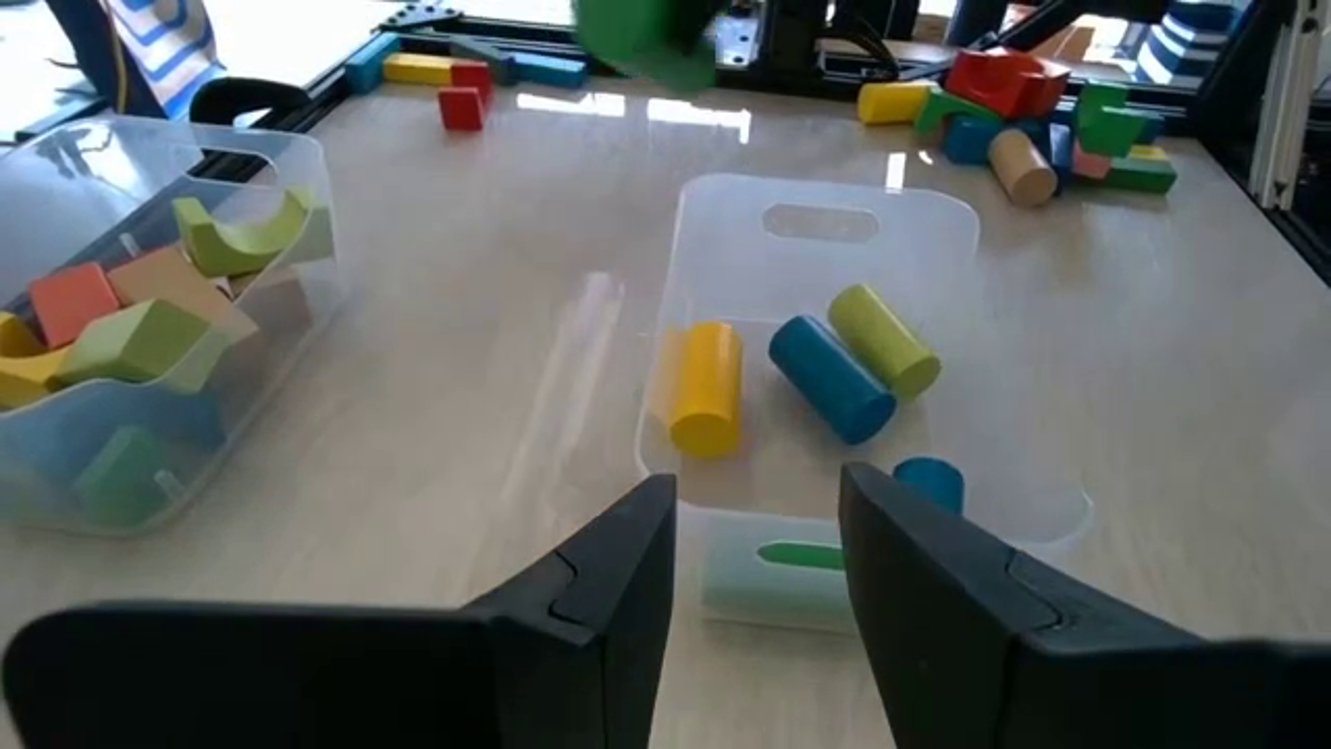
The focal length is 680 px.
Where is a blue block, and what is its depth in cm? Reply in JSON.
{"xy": [552, 71], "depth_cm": 57.8}
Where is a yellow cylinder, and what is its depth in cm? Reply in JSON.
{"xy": [703, 417], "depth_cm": 28.1}
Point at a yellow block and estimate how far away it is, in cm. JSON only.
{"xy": [889, 100], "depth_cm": 54.5}
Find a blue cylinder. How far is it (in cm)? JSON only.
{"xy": [853, 402], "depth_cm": 29.1}
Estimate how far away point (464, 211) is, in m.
0.439
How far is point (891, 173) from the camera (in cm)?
50.0
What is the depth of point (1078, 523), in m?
0.288
